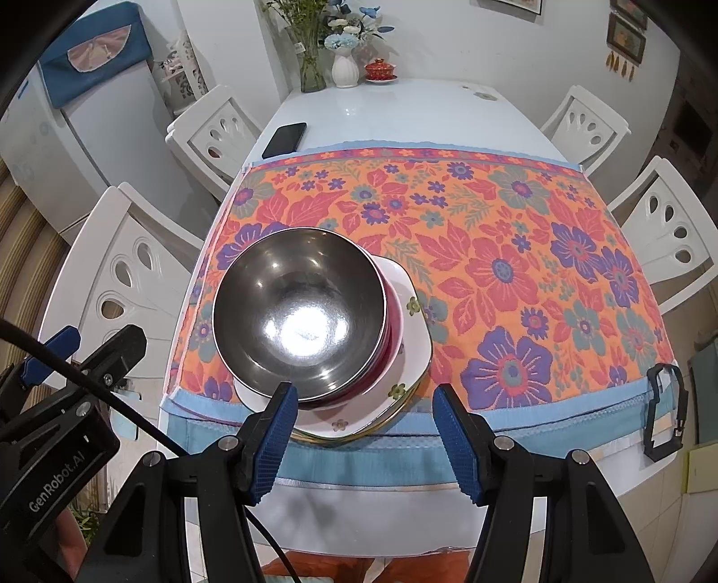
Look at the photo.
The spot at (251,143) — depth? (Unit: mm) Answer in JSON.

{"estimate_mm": 651}

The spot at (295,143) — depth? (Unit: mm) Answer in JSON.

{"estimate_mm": 508}

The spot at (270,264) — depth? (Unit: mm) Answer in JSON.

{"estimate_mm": 189}

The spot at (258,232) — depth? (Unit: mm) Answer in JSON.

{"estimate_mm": 380}

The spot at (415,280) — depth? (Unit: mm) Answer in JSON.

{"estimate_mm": 321}

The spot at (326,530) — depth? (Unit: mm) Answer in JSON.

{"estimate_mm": 215}

